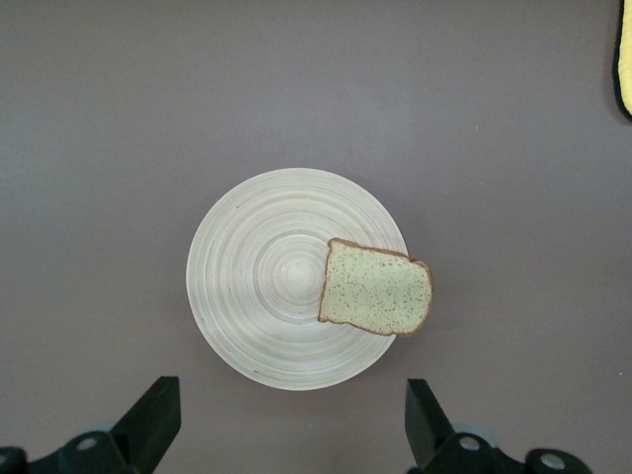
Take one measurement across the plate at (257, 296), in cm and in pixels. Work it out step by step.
Real size ≈ 30.1 cm
Edges: (277, 387), (309, 168)
Size in the image = √((309 − 277)² + (387 − 168)²) = 221 px
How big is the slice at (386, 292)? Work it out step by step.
Real size ≈ 13.9 cm
Edges: (325, 278), (430, 303)
Size in the image = √((430 − 325)² + (303 − 278)²) = 108 px
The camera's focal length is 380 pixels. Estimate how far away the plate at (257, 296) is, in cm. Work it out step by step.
Depth = focal length × real size / size in the image = 380 × 30.1 / 221 = 51.8 cm
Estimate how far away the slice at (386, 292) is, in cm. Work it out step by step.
Depth = focal length × real size / size in the image = 380 × 13.9 / 108 = 48.9 cm
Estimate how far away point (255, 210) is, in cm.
51.6
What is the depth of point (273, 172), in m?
0.494
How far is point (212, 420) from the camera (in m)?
0.570
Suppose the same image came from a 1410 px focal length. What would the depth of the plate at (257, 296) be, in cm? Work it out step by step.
Depth = focal length × real size / size in the image = 1410 × 30.1 / 221 = 192.0 cm
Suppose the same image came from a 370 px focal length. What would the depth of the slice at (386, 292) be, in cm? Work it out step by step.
Depth = focal length × real size / size in the image = 370 × 13.9 / 108 = 47.6 cm
